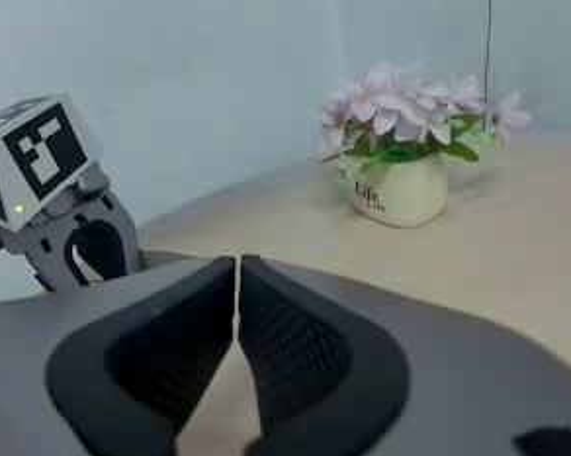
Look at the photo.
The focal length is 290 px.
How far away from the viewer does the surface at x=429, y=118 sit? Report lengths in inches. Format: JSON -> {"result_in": 10.6}
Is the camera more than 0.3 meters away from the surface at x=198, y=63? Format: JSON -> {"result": true}
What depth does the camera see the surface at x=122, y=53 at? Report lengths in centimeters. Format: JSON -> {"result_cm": 56.7}
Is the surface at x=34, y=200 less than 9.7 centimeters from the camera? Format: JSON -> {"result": false}
